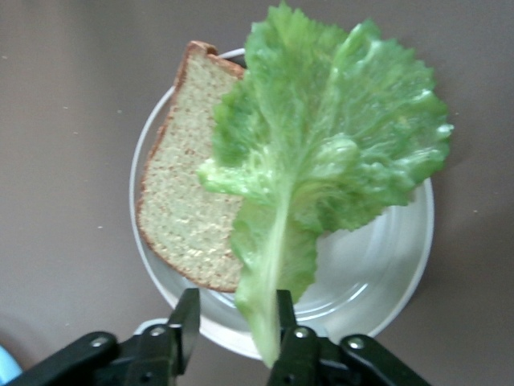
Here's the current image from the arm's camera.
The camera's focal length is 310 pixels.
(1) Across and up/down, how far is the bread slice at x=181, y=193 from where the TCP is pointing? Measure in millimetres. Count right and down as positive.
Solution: (-40, -55)
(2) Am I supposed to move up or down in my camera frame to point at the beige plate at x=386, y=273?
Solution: up
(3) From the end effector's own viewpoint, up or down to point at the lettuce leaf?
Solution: up
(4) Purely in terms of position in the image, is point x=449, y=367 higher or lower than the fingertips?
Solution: lower
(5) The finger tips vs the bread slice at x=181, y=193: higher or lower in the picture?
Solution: lower
